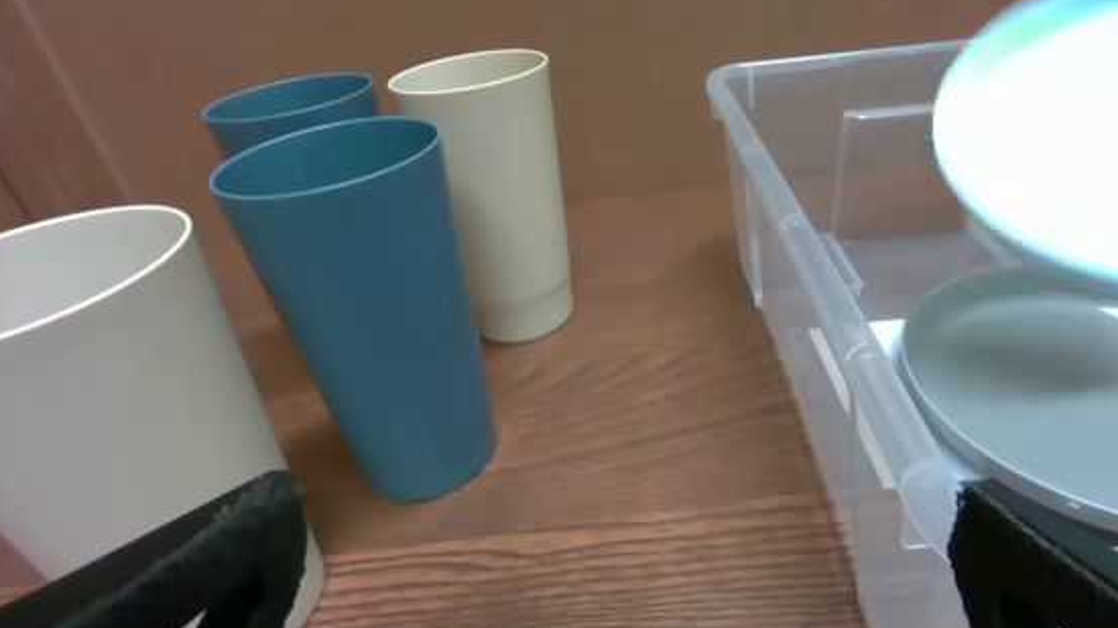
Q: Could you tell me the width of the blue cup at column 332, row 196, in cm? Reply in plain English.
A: A gripper closing on the blue cup at column 332, row 196 needs an opening of about 7.4 cm.
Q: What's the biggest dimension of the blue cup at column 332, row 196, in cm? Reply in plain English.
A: Based on the photo, the length of the blue cup at column 332, row 196 is estimated at 17.9 cm.
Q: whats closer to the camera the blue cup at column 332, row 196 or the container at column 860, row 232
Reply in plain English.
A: Between the blue cup at column 332, row 196 and the container at column 860, row 232, the one that comes first in depth is the blue cup.
